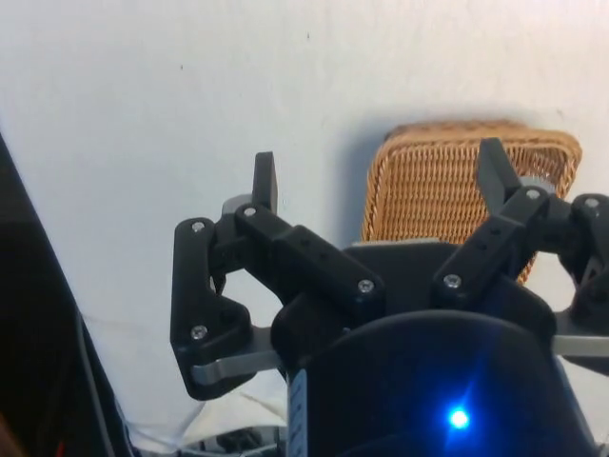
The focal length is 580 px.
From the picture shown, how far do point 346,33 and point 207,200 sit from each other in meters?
0.221

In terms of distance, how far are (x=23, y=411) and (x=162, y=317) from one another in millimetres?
619

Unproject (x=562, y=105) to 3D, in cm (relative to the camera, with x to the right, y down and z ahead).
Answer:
(24.1, -12.6, 54.9)

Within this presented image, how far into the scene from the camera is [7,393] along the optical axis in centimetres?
118.2

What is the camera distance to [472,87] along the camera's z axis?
53.3 cm

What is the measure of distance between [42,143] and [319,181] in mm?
268

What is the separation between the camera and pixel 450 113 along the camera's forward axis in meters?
0.550

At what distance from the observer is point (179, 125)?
546 mm

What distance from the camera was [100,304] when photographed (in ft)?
2.307

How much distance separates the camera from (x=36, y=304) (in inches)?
51.93

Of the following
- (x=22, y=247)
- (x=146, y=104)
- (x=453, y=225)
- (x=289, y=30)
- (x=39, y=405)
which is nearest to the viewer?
(x=289, y=30)

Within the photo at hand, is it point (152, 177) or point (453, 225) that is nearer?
point (152, 177)

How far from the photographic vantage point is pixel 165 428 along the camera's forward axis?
89.2cm

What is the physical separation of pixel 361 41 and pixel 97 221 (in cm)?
33.0

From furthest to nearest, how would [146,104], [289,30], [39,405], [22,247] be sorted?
[22,247], [39,405], [146,104], [289,30]

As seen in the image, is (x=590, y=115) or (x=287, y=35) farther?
(x=590, y=115)

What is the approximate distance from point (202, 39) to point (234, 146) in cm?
10.7

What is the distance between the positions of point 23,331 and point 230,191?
35.55 inches

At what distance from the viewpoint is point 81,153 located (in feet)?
1.845

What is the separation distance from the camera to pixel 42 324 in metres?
1.272

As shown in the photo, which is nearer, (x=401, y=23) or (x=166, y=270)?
(x=401, y=23)

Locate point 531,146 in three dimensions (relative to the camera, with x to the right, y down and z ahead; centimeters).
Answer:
(19.5, -8.0, 50.6)

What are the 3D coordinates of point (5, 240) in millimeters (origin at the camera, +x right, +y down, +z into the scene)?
(-741, 4, 1437)
